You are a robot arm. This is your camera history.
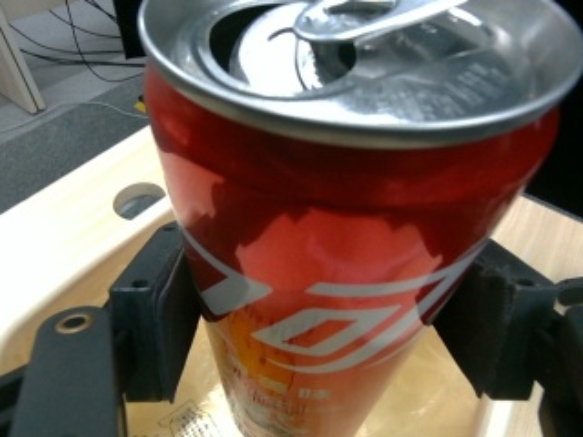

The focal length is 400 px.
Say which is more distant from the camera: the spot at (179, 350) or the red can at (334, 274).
the spot at (179, 350)
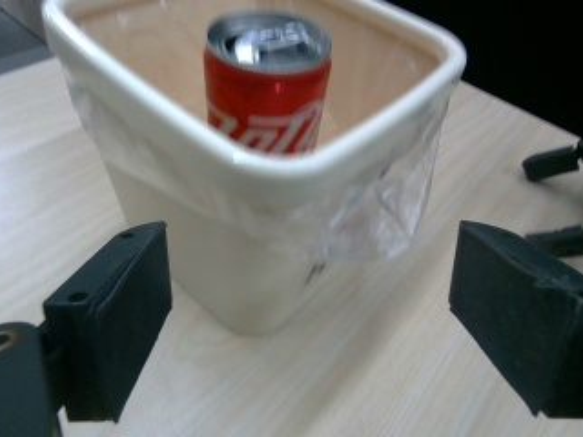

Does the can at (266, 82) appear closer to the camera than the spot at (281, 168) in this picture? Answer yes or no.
no
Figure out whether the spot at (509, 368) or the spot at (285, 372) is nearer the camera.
the spot at (509, 368)
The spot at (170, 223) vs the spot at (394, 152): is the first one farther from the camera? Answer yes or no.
yes
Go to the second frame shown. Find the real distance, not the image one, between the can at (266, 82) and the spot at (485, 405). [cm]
22.4 cm
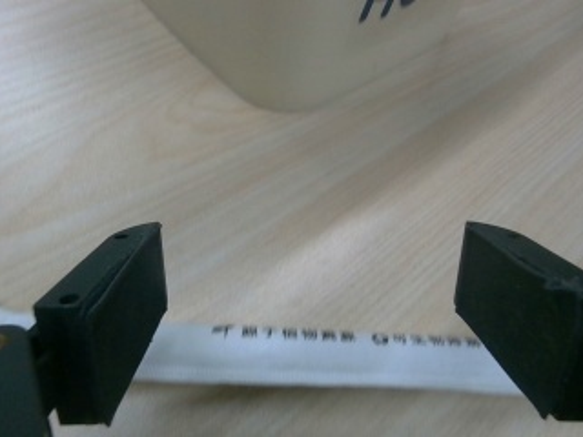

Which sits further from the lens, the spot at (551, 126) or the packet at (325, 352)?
the spot at (551, 126)
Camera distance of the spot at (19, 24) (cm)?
19.0 cm
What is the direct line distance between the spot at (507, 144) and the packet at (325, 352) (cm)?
13.4 cm
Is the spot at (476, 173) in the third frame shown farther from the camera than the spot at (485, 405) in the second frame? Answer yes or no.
no
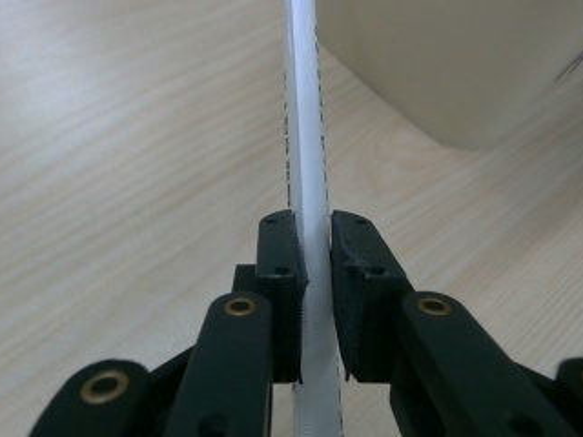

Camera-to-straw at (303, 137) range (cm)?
11.5 cm
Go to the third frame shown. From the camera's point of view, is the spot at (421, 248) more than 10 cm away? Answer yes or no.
yes
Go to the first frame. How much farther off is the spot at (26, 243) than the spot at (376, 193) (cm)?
28.9 cm
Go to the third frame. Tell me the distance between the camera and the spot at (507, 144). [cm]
18.7 cm
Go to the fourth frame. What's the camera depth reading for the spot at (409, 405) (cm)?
7.0 cm
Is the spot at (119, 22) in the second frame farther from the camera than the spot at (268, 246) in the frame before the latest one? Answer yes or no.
yes
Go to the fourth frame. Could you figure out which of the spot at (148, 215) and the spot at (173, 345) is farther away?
the spot at (148, 215)
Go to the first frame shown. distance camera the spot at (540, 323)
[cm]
7.3 cm
